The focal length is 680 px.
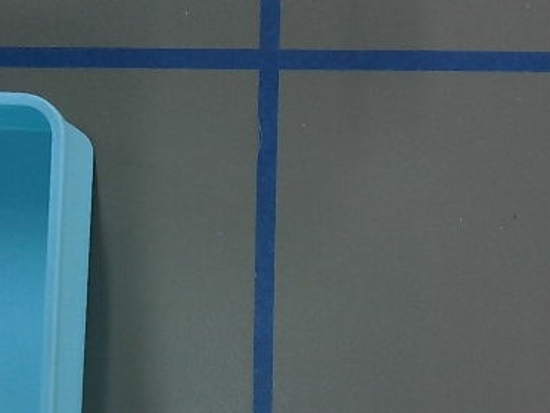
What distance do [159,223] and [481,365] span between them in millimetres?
184

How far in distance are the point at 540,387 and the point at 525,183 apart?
10.7 cm

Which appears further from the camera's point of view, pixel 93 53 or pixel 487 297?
pixel 487 297

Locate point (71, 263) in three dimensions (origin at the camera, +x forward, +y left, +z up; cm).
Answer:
(28.8, 8.8, -2.5)

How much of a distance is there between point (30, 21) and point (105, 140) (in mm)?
72

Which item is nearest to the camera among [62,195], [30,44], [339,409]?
[62,195]

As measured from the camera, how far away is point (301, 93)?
0.353 m

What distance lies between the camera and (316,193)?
1.171 ft

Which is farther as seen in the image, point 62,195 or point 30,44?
point 30,44

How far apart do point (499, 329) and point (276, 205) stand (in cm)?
13.3

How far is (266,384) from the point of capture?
0.361 metres

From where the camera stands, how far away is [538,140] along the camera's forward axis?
0.364 meters

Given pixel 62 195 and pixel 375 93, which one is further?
pixel 375 93

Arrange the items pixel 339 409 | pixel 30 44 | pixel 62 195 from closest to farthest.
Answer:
1. pixel 62 195
2. pixel 30 44
3. pixel 339 409

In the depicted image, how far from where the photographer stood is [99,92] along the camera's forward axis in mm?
344

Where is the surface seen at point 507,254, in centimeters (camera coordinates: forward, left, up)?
(36.7, -12.1, -2.5)

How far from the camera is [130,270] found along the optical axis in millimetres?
351

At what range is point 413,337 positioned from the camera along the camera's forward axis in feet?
1.198

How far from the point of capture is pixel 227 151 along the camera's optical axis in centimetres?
35.2

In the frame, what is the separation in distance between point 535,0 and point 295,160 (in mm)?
148

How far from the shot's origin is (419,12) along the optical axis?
1.165 ft

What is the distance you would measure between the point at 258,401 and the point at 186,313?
0.060 m

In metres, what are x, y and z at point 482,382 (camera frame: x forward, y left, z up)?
(0.369, -0.108, -0.092)
